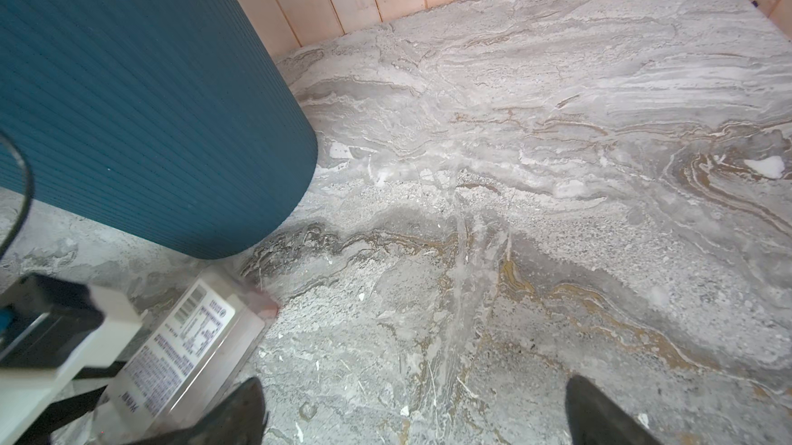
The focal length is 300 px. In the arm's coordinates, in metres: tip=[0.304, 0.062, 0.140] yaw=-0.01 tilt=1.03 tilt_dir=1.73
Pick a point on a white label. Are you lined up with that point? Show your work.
White label: at (155, 371)
Going straight down, the gripper lands at: (465, 403)
Offset right in the image ~ -0.219 m
Offset up in the image ~ 0.022 m
Image right, in the arm's axes = (cos(yaw), sin(yaw)) = (cos(-0.01), sin(-0.01)) = (1.000, -0.010)
Image up, in the arm's axes = (-sin(yaw), cos(yaw)) = (0.010, 1.000)
Move = offset right * image right + offset up * image up = -0.219 * (1.000, -0.010) + 0.022 * (0.010, 1.000) = (-0.219, 0.024) m
New position = tip + move = (0.304, 0.062) + (-0.219, 0.024) = (0.085, 0.086) m
Length of the move = sqrt((-0.219)**2 + 0.024**2) = 0.220 m
Lined up (within 0.02 m)? 0.220 >= 0.02, so no
